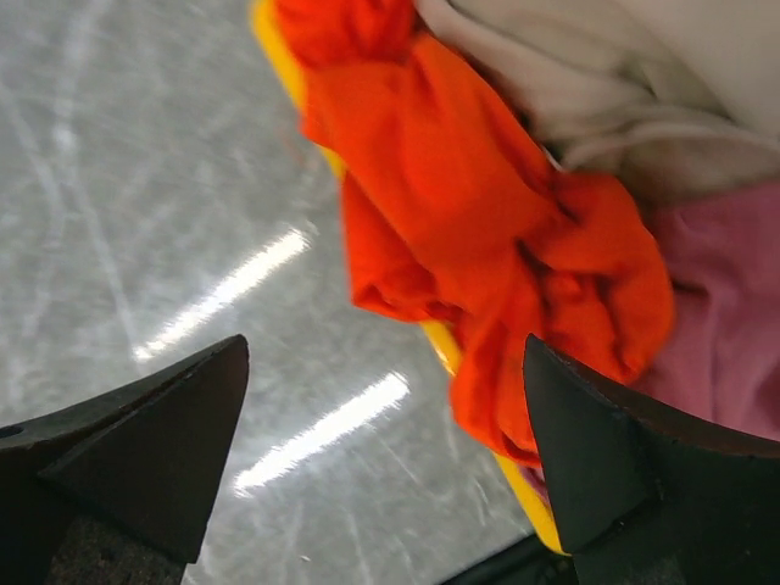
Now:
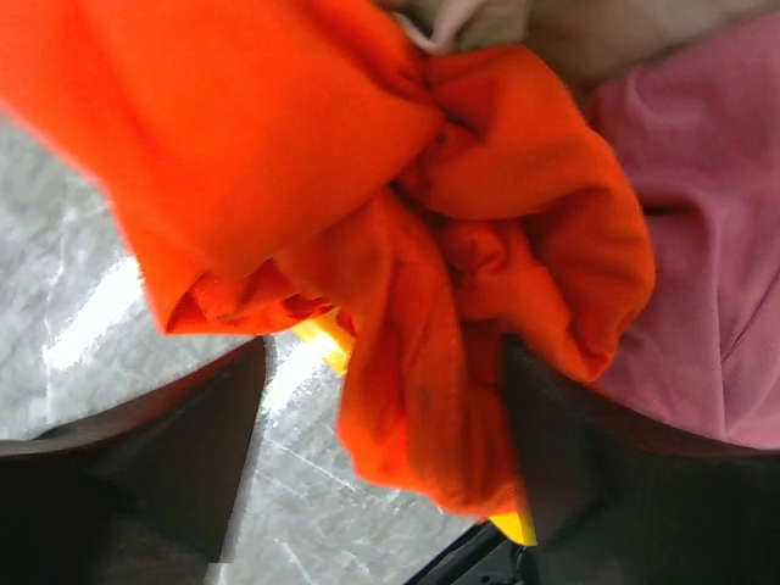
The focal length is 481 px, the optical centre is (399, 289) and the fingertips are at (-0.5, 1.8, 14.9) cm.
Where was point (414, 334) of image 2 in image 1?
[514, 334]
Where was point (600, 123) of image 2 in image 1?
[656, 229]
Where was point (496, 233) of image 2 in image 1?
[578, 282]
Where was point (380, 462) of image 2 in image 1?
[475, 413]
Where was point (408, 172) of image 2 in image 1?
[530, 237]
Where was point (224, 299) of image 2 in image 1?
[397, 290]
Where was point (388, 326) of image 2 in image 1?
[499, 325]
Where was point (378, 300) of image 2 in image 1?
[497, 307]
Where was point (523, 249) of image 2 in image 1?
[593, 294]
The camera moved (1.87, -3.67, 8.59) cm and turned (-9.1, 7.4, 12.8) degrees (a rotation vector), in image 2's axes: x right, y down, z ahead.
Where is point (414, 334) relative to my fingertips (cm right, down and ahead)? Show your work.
Match in image 1: (514, 334)
Lens distortion: small
Corrected for the turn = (514, 334) rotated by (9.1, -7.4, -12.8) degrees = (449, 239)
Shift in y = 239 - 334 = -95 px
Pixels from centre = 239 - 289 = -50 px
Depth = (focal length · move down - pixels from centre · move ahead) / shift = (481 · (-3.67) - (-50) · 8.59) / (-95) = (-1765.27 - (-429.5)) / (-95) = -1335.77 / (-95) = 14.1 cm
Right of the camera = (x - centre x) · depth / focal length = (414 - 399) · 14.1 / 481 = 0.4 cm
Down from the camera = (y - centre y) · depth / focal length = (334 - 289) · 14.1 / 481 = 1.3 cm
Offset = (right, down, depth) - fingertips = (0.4, 1.3, 14.1) - (-0.5, 1.8, 14.9) = (0.9, -0.5, -0.8) cm
If I closed now, would that point be between the fingertips? yes
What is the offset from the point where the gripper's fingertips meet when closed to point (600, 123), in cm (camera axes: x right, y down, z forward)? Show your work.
Match in image 1: (656, 229)
Lens distortion: small
Corrected for the turn = (656, 229) rotated by (9.1, -7.4, -12.8) degrees = (563, 107)
Shift in x = 563 - 600 = -37 px
Pixels from centre = 563 - 399 = 164 px
Depth = (focal length · move right - pixels from centre · move ahead) / shift = (481 · 1.87 - 164 · 8.59) / (-37) = (899.47 - 1408.76) / (-37) = -509.29 / (-37) = 13.8 cm
Right of the camera = (x - centre x) · depth / focal length = (600 - 399) · 13.8 / 481 = 5.8 cm
Down from the camera = (y - centre y) · depth / focal length = (123 - 289) · 13.8 / 481 = -4.8 cm
Offset = (right, down, depth) - fingertips = (5.8, -4.8, 13.8) - (-0.5, 1.8, 14.9) = (6.3, -6.6, -1.1) cm
If I closed now, would that point be between the fingertips? no
